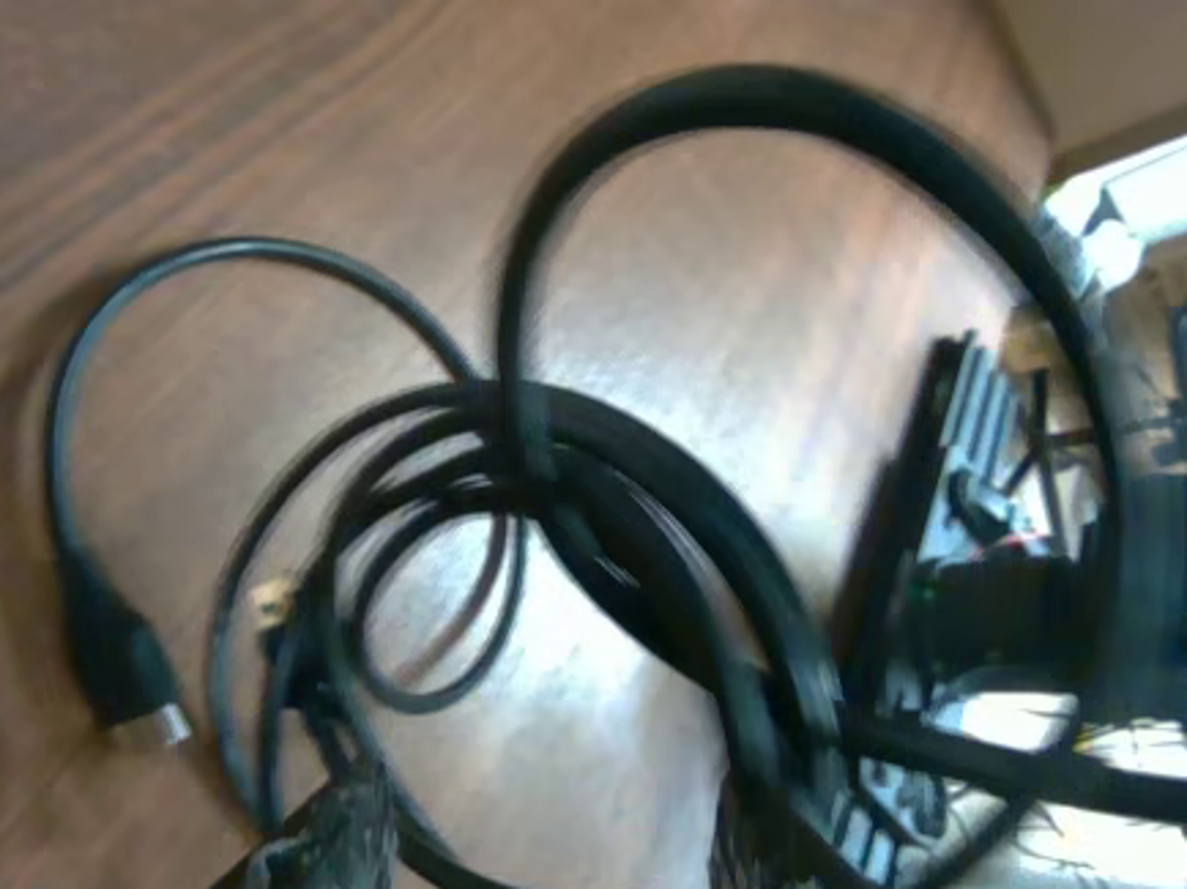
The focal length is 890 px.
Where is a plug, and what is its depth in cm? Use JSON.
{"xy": [121, 666], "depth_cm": 21.5}
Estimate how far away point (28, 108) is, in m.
0.231
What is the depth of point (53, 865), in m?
0.206
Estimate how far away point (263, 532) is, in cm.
25.2
